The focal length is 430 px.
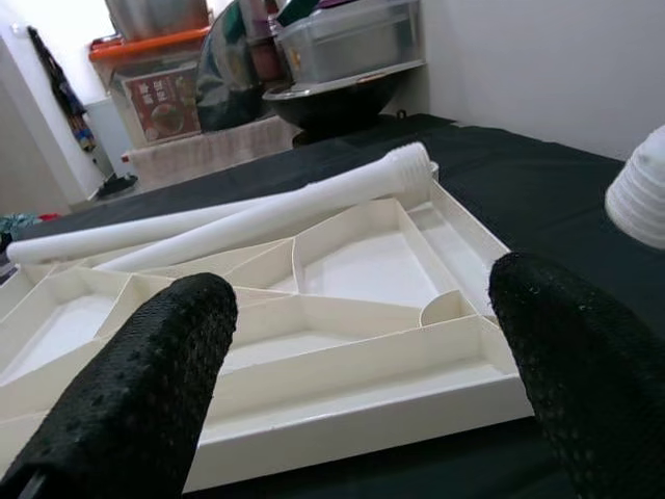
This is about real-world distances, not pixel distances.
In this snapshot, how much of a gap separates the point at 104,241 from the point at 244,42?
926mm

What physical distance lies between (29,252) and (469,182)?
0.517m

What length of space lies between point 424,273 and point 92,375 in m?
0.306

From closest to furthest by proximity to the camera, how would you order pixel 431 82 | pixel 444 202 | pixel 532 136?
pixel 444 202 < pixel 532 136 < pixel 431 82

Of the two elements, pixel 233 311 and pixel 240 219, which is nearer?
pixel 233 311

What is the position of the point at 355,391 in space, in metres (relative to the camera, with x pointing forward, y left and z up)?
(0.250, -0.012, -0.081)

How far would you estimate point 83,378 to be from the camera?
2.48 inches

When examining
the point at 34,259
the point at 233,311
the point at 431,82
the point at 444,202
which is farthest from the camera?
the point at 431,82

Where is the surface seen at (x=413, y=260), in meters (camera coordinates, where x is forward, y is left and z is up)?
(0.372, -0.068, -0.005)

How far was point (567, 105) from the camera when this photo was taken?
22.10 inches

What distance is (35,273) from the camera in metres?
0.480

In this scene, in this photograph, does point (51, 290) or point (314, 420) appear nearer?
point (314, 420)

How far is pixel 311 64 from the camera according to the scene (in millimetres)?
894

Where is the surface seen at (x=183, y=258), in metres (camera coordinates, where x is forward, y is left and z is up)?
(0.442, 0.159, -0.004)

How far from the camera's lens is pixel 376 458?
0.721 feet

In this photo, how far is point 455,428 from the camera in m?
0.215

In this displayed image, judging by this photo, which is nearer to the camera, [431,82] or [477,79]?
[477,79]

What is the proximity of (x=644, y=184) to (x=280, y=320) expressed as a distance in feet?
0.776

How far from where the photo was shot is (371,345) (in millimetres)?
250

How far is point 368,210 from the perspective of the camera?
1.421 feet

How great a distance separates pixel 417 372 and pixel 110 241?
0.388m

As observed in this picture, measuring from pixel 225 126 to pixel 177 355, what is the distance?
125.3cm

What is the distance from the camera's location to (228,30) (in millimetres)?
1164
